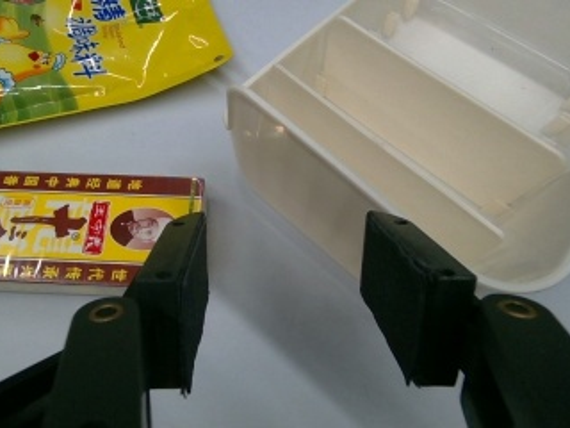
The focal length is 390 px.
The spot at pixel column 209, row 209 — depth?
1: 218 mm 2: 154 mm

1: 218 mm

What distance separates the spot at pixel column 15, row 257 from the camera?
1: 337 mm 2: 172 mm

2: 172 mm

Which object lies further away from the lens, the spot at pixel column 325, row 91 or the spot at pixel column 471, row 211?
1: the spot at pixel column 471, row 211 2: the spot at pixel column 325, row 91

2: the spot at pixel column 325, row 91

From the camera's point of view, which is nearer: the spot at pixel column 374, row 273 or the spot at pixel column 127, row 163?
1: the spot at pixel column 374, row 273 2: the spot at pixel column 127, row 163

1: the spot at pixel column 374, row 273

What's the z-distance of the spot at pixel column 449, row 402 from the camera?
1: 192 mm 2: 90 mm

1: 192 mm

Can you measure the spot at pixel column 127, row 163 to the spot at pixel column 325, row 91?
1: 130 mm 2: 261 mm

1: 130 mm

Could you tell me how far apart the spot at pixel column 209, row 209 and the spot at pixel column 15, row 257 really are?
1: 26 mm 2: 99 mm 3: 51 mm

2: 99 mm

How far apart are the spot at pixel column 374, row 273 and the spot at pixel column 449, row 402 in real space, point to point?
1: 136 mm 2: 72 mm 3: 255 mm 4: 38 mm

1: 136 mm

